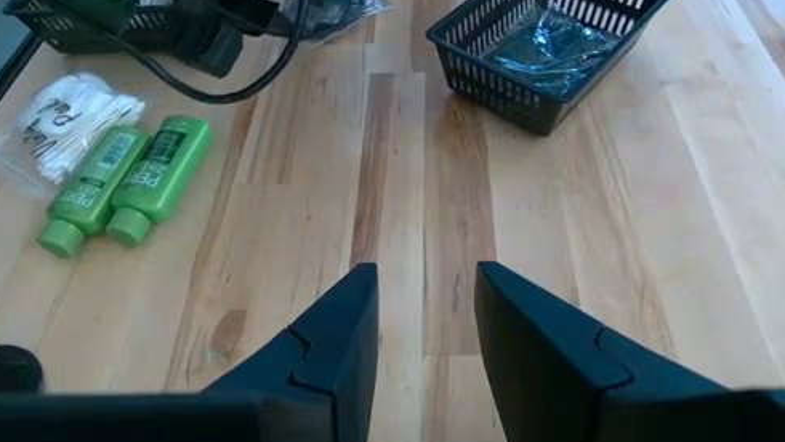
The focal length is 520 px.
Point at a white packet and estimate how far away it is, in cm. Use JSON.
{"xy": [77, 108], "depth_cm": 38.2}
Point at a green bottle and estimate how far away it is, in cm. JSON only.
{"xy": [144, 199], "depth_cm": 32.7}
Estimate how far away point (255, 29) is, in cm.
35.7
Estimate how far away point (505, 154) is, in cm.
35.6
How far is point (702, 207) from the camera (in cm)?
31.9
